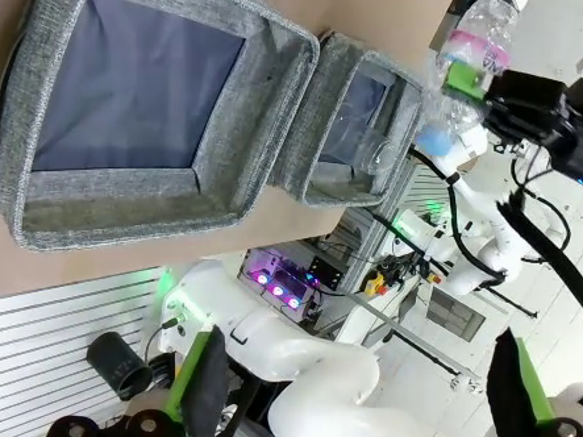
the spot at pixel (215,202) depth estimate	54 centimeters
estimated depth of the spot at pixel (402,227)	190 centimeters
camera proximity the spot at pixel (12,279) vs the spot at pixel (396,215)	The spot at pixel (12,279)
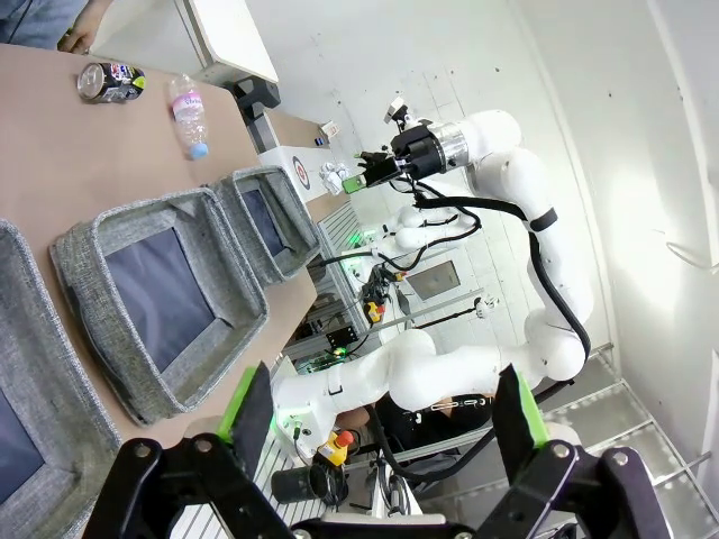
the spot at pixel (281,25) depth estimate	318 centimeters
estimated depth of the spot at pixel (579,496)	9 centimeters
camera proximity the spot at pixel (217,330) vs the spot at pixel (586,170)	The spot at pixel (217,330)
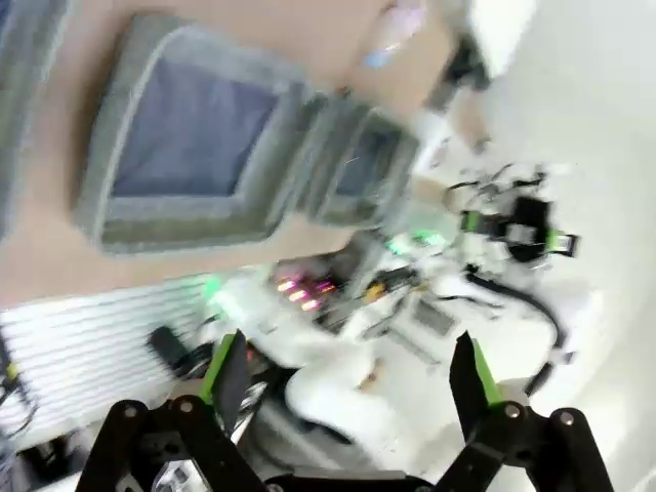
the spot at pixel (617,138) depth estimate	253 centimeters
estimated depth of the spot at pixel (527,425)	9 centimeters
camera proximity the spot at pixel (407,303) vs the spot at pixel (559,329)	The spot at pixel (559,329)
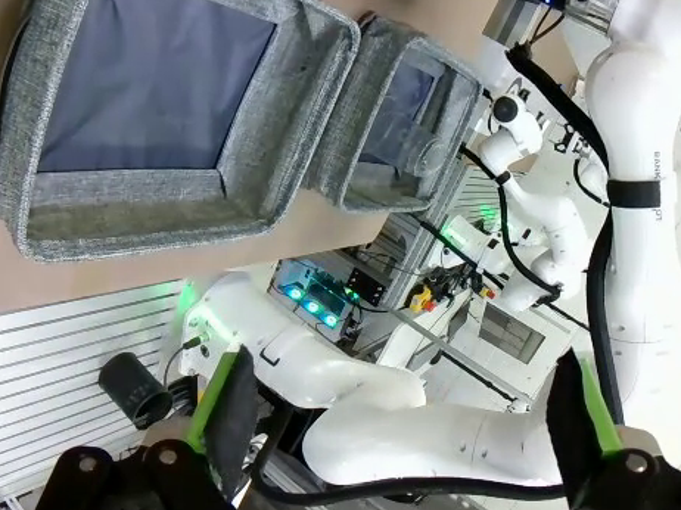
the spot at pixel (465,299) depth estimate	264 centimeters
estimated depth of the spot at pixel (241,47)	45 centimeters
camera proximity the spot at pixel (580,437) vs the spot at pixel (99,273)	The spot at pixel (580,437)
